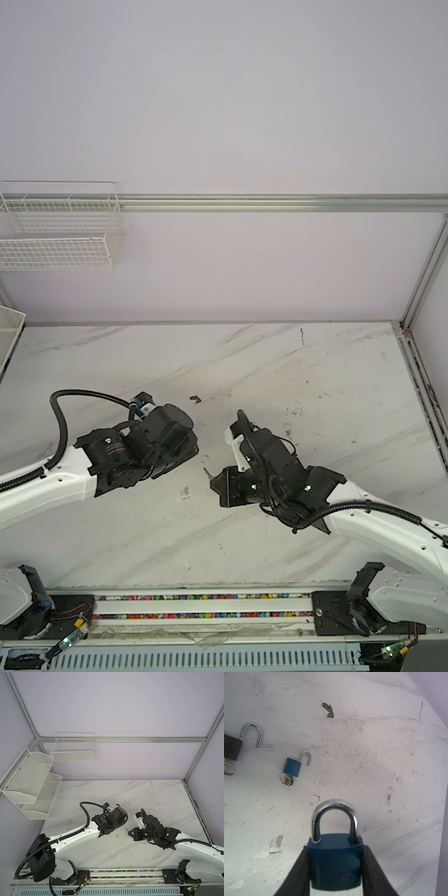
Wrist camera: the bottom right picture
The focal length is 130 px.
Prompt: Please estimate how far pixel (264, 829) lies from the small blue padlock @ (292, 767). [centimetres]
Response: The real-world distance between pixel (264, 829) and the small blue padlock @ (292, 767) is approximately 10 centimetres.

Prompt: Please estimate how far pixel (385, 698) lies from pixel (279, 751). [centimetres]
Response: The real-world distance between pixel (385, 698) and pixel (279, 751) is approximately 32 centimetres.

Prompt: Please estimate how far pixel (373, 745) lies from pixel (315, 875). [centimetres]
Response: The real-world distance between pixel (373, 745) and pixel (315, 875) is approximately 30 centimetres.

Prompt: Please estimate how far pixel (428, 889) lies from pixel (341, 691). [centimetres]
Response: The real-world distance between pixel (428, 889) and pixel (341, 691) is approximately 63 centimetres.

